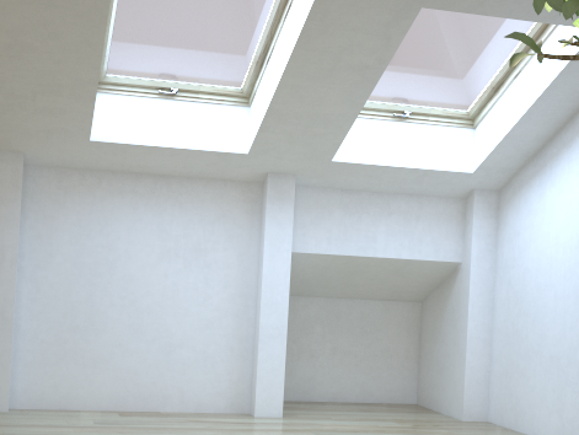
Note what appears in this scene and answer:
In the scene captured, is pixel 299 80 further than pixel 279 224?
No

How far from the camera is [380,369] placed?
349 inches

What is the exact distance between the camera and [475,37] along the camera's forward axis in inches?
272

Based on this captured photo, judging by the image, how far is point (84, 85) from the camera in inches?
259

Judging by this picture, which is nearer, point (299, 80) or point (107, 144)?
point (299, 80)

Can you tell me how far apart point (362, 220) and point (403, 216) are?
1.07 ft

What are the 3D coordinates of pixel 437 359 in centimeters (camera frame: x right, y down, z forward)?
(117, 112, 854)

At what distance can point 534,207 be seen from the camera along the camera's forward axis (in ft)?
24.7

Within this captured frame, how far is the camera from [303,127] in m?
7.11

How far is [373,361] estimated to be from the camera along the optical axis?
29.1ft

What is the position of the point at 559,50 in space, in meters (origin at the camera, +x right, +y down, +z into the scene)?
(1.64, -1.01, 6.59)

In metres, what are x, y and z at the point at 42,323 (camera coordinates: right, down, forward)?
(-1.67, 0.73, 7.46)

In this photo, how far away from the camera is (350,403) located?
8.72m

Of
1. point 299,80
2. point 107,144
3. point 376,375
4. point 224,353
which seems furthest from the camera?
point 376,375

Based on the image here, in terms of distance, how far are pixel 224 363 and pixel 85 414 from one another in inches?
40.9

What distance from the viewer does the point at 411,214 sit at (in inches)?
319

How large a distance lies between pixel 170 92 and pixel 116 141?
483 millimetres

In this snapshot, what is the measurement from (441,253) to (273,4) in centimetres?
255

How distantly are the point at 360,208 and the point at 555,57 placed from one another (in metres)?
6.18

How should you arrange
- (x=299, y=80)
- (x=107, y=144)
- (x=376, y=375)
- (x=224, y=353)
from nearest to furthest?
(x=299, y=80)
(x=107, y=144)
(x=224, y=353)
(x=376, y=375)

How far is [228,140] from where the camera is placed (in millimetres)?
7409

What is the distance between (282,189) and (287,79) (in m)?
1.31

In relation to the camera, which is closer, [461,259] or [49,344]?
[49,344]
